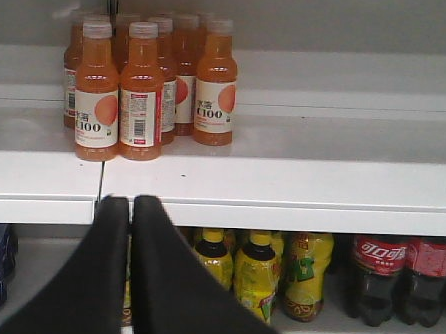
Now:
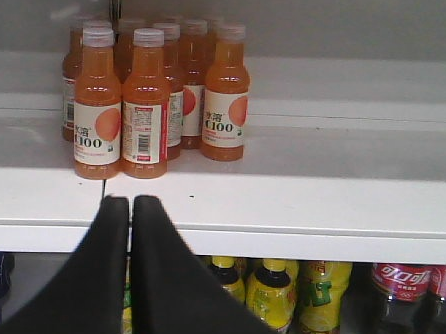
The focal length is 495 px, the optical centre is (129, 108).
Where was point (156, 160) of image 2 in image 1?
[151, 143]
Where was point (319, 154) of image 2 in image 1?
[303, 140]
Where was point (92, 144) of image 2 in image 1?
[92, 128]
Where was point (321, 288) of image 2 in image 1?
[305, 264]
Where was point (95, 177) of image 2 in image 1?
[95, 159]
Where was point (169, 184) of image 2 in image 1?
[163, 165]
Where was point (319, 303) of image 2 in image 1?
[303, 278]
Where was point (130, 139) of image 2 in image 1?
[127, 124]
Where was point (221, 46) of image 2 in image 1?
[211, 39]
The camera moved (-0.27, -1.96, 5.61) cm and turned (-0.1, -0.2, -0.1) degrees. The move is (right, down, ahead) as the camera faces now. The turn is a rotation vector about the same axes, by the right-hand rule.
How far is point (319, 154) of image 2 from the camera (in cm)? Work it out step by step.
In image 1: (303, 140)
Lens distortion: small
Without the rotation = (303, 140) rotated by (0.1, 0.2, 0.1) degrees = (305, 139)
Parallax in y = 139 − 154 = -15 px
Pixels from centre = 139 − 108 = 31 px
Depth = (focal length × move down − pixels from centre × move ahead) / parallax = (495 × (-1.96) − 31 × 5.61) / (-15) = (-970.2 − 173.91) / (-15) = -1144.11 / (-15) = 76.3 cm
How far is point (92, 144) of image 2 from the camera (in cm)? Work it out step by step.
In image 1: (92, 128)
Lens distortion: small
Without the rotation = (92, 128) rotated by (0.1, 0.2, 0.1) degrees = (94, 127)
Parallax in y = 127 − 144 = -17 px
Pixels from centre = 127 − 108 = 19 px
Depth = (focal length × move down − pixels from centre × move ahead) / parallax = (495 × (-1.96) − 19 × 5.61) / (-17) = (-970.2 − 106.59) / (-17) = -1076.79 / (-17) = 63.3 cm
